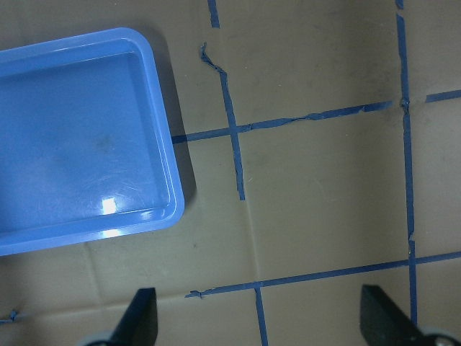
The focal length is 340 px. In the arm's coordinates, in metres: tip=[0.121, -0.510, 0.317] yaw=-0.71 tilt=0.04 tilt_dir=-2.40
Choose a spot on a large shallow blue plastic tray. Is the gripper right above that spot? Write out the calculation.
Large shallow blue plastic tray: at (88, 169)
Spot straight below the gripper: (242, 179)
Error right in the picture ≈ -0.217 m
Error up in the picture ≈ 0.019 m
Picture right, in the arm's axes = (cos(yaw), sin(yaw)) = (cos(-0.71), sin(-0.71)) = (0.758, -0.652)
Picture up, in the arm's axes = (-sin(yaw), cos(yaw)) = (0.652, 0.758)
Move = error right × picture right + error up × picture up = -0.217 × (0.758, -0.652) + 0.019 × (0.652, 0.758) = (-0.152, 0.156) m
Goal = tip + move = (0.121, -0.510) + (-0.152, 0.156) = (-0.031, -0.354) m
Distance to move = √((-0.152)² + 0.156²) = 0.218 m
Lined up (within 0.02 m)? 0.218 ≥ 0.02, so no
